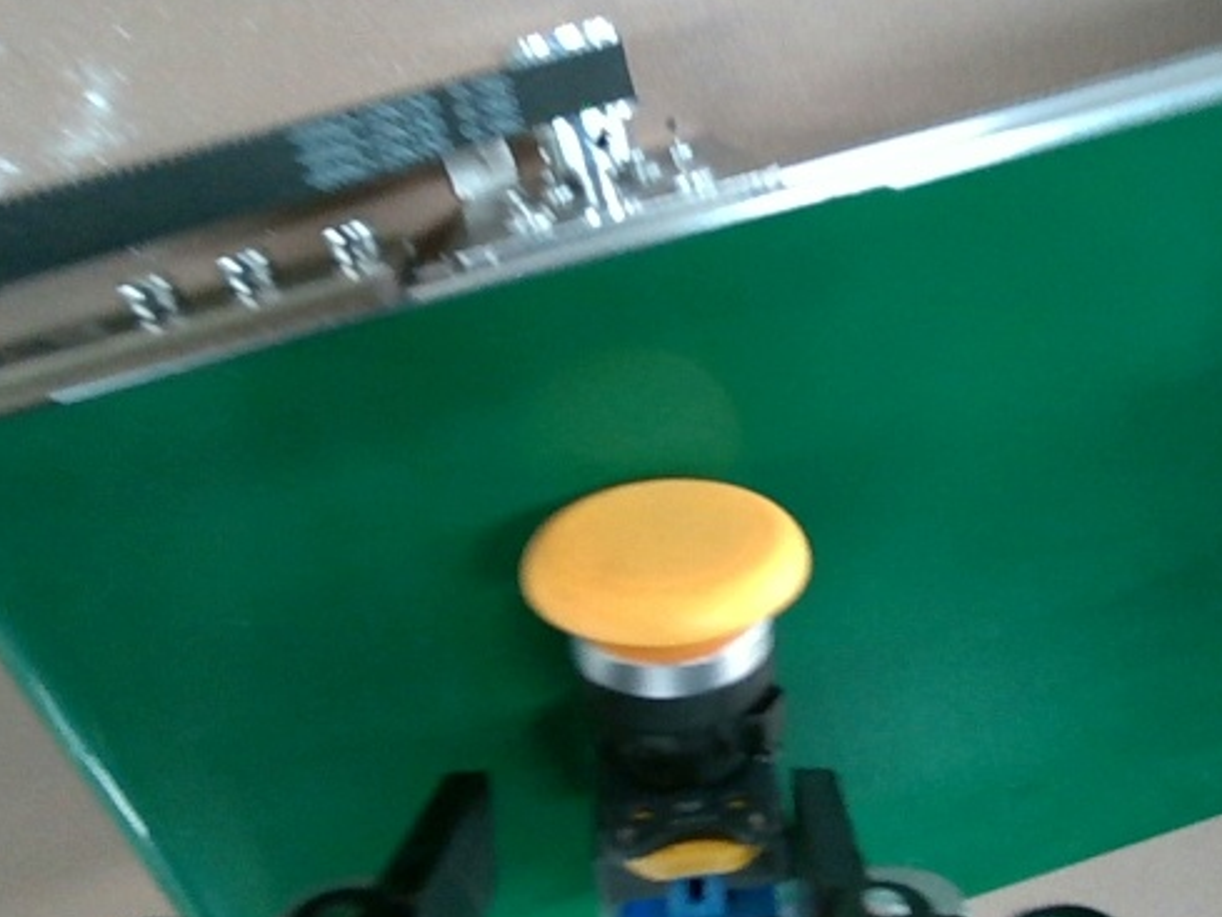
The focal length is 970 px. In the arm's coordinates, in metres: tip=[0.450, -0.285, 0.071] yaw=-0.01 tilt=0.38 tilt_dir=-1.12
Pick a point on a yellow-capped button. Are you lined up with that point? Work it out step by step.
Yellow-capped button: pixel (663, 708)
Going straight down, the gripper lands at: (641, 821)
Gap right in the image ≈ 0.003 m
Gap up in the image ≈ 0.034 m
Image right, in the arm's axes = (cos(yaw), sin(yaw)) = (cos(-0.01), sin(-0.01)) = (1.000, -0.010)
Image up, in the arm's axes = (-sin(yaw), cos(yaw)) = (0.010, 1.000)
Move = gap right × image right + gap up × image up = 0.003 × (1.000, -0.010) + 0.034 × (0.010, 1.000) = (0.003, 0.034) m
New position = tip + move = (0.450, -0.285) + (0.003, 0.034) = (0.453, -0.251) m
Distance to move = √(0.003² + 0.034²) = 0.034 m
Lined up (within 0.02 m)? 0.034 ≥ 0.02, so no
